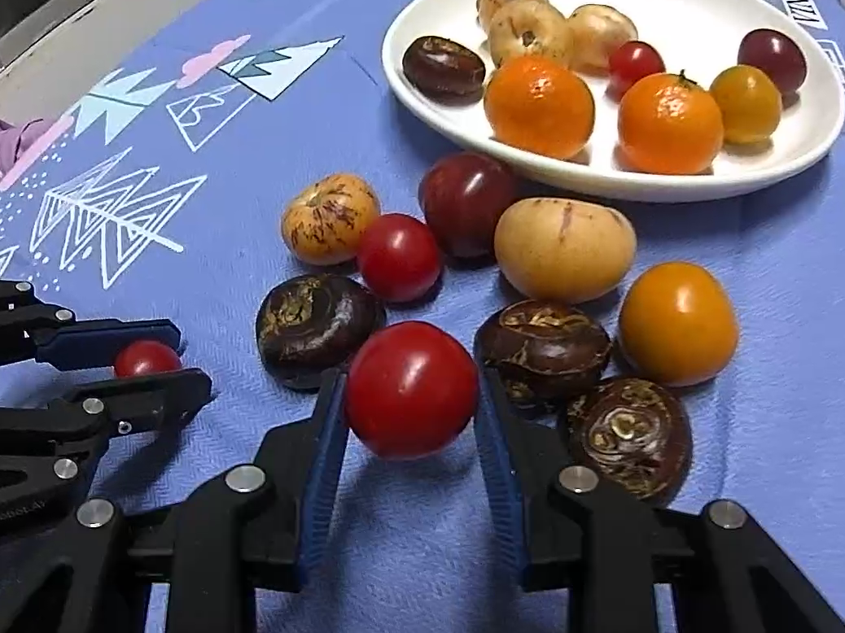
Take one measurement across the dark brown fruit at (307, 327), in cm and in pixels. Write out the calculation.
Physical size ≈ 4.3 cm
Opposite edges: (268, 369), (352, 280)
Apparent size = √((352 - 268)² + (369 - 280)²) = 122 px
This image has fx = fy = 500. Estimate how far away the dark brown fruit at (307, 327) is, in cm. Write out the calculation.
Distance = focal length × physical size / apparent size = 500 × 4.3 / 122 = 17.6 cm
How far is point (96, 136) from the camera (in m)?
0.358
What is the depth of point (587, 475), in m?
0.075
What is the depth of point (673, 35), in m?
0.269
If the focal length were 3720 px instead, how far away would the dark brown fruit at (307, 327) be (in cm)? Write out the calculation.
Distance = focal length × physical size / apparent size = 3720 × 4.3 / 122 = 131.1 cm
